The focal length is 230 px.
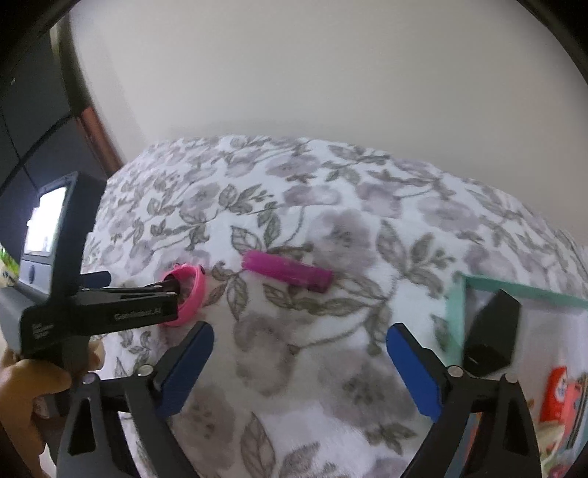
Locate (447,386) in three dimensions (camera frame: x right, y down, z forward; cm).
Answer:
(5.5, 4.7, 6.0)

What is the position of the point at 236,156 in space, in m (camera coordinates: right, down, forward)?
(-0.103, -0.171, 0.341)

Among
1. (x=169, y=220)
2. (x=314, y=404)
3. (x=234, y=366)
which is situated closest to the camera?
(x=314, y=404)

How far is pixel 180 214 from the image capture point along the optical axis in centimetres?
27.2

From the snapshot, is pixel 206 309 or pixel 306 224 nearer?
pixel 206 309

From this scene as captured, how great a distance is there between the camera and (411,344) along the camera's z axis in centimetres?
8.8

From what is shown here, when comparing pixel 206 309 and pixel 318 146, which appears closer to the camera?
pixel 206 309

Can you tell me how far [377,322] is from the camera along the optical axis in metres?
0.155

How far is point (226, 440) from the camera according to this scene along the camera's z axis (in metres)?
0.115

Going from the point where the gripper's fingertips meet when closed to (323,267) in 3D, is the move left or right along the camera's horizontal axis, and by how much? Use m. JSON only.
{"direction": "right", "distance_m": 0.021}

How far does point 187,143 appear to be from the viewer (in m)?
0.454

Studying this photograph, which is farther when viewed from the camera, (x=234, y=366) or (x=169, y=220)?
(x=169, y=220)

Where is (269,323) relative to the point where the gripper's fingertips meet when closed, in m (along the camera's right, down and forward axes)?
(-0.023, 0.013, 0.039)

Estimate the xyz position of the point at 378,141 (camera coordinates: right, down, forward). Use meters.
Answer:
(0.126, -0.184, 0.305)

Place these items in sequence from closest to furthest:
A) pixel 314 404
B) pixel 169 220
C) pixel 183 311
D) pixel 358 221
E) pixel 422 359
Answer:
pixel 422 359 → pixel 314 404 → pixel 183 311 → pixel 358 221 → pixel 169 220

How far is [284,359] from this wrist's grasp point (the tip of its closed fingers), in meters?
0.042

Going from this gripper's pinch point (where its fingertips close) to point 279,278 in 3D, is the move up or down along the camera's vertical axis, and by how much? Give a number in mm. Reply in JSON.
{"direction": "up", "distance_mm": 21}

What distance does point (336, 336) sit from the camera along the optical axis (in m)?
0.154

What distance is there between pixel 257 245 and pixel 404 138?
0.879 ft

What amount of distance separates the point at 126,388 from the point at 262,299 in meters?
0.132

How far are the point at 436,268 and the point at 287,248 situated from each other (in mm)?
137

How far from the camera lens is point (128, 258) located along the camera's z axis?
0.789 feet

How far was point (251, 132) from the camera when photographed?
0.414m

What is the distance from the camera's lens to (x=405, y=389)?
0.401ft

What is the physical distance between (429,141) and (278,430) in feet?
1.244

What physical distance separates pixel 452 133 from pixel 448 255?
0.658ft

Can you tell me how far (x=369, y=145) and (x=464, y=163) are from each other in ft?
0.509
